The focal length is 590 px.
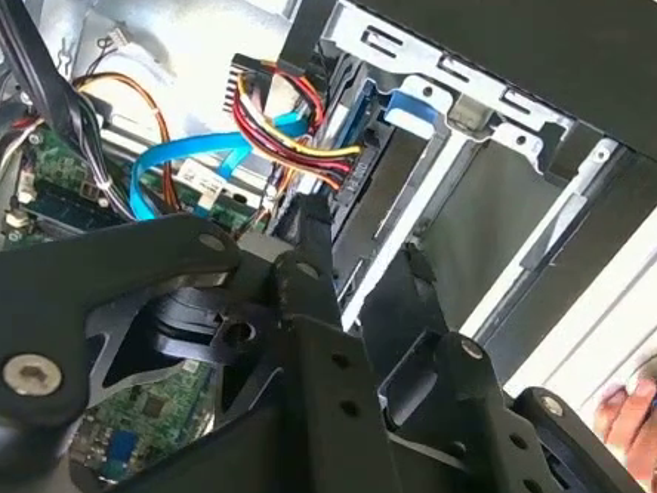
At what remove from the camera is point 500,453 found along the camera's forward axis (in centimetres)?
8.6

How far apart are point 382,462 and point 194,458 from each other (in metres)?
0.023

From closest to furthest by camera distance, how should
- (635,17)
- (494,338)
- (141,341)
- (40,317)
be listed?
(40,317) → (141,341) → (635,17) → (494,338)

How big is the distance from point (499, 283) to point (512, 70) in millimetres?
77

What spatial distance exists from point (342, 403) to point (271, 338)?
1.03 inches

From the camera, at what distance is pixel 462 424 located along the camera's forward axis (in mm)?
100

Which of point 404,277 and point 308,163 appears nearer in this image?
point 404,277

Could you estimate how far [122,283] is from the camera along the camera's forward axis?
3.43 inches

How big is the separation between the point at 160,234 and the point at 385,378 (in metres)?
0.059

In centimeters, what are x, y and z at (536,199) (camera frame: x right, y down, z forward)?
(8.8, -2.0, 25.3)

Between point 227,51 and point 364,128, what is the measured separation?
16.8cm

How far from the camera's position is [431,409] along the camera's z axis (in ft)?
0.381

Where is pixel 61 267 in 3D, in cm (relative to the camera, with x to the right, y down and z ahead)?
(-3.8, 0.3, 8.4)

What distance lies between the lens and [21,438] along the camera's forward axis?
6.0 cm

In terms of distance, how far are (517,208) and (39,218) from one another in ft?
0.922

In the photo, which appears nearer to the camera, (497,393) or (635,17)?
(497,393)

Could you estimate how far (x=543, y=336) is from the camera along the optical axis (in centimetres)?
21.7

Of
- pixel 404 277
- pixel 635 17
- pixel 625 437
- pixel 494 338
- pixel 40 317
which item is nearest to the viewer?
pixel 40 317

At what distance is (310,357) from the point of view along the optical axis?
0.285 ft

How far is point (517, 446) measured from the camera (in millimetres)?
92

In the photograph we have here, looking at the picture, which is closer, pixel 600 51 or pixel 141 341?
pixel 141 341

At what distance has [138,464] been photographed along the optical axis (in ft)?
1.517

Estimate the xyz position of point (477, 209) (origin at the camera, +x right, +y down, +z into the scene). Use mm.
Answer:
(80, -20, 320)
